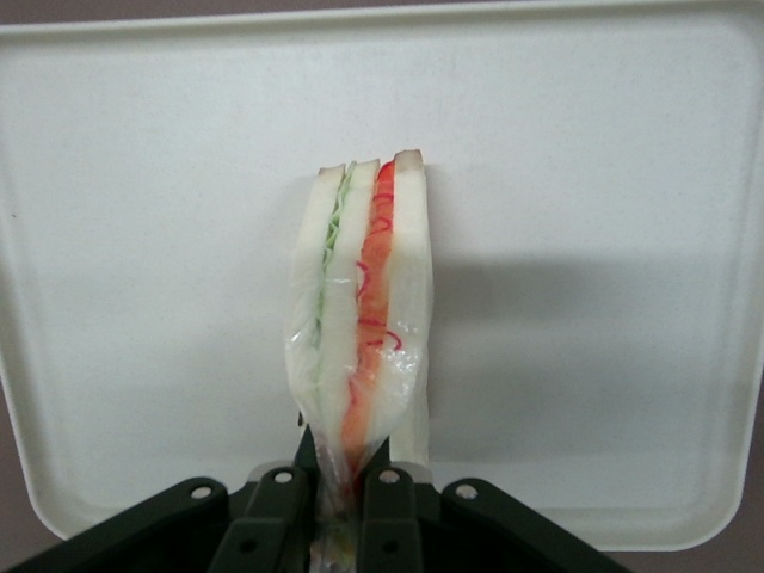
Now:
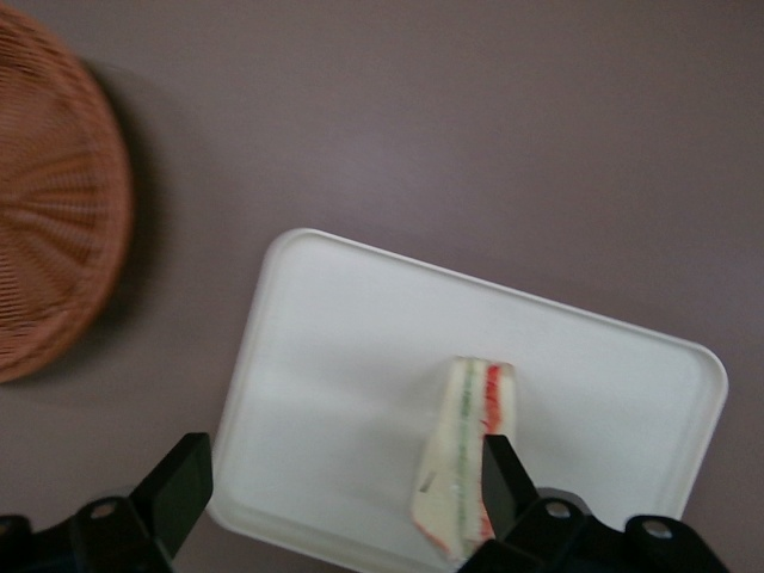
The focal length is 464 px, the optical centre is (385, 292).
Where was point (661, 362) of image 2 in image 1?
[676, 57]
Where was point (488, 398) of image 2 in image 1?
[375, 221]
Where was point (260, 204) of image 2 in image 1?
out of view
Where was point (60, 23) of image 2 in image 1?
out of view
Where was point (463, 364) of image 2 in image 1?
[332, 180]
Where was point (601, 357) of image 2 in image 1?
[562, 88]
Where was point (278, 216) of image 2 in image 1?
out of view
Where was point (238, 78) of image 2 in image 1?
out of view
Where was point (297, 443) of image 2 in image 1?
[134, 395]
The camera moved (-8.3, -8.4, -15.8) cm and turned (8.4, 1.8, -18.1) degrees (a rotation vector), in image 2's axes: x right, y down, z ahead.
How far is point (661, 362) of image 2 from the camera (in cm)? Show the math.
Match in image 1: (676, 57)
Lens distortion: small
Without the rotation = (676, 57) rotated by (-8.4, -1.8, 18.1) degrees = (688, 230)
Shift in y = 230 - 362 = -132 px
Pixels from centre = 230 - 292 = -62 px
Depth = (focal length × move down - pixels from centre × move ahead) / shift = (464 × (-8.4) - (-62) × (-15.8)) / (-132) = (-3897.6 - 979.6) / (-132) = -4877.2 / (-132) = 36.9 cm
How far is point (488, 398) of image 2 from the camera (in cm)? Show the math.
Match in image 1: (375, 221)
Lens distortion: small
Without the rotation = (375, 221) rotated by (-8.4, -1.8, 18.1) degrees = (373, 287)
Shift in x = 373 - 488 = -115 px
Pixels from centre = 373 - 385 = -12 px
Depth = (focal length × move right - pixels from centre × move ahead) / shift = (464 × (-8.3) - (-12) × (-15.8)) / (-115) = (-3851.2 - 189.6) / (-115) = -4040.8 / (-115) = 35.1 cm
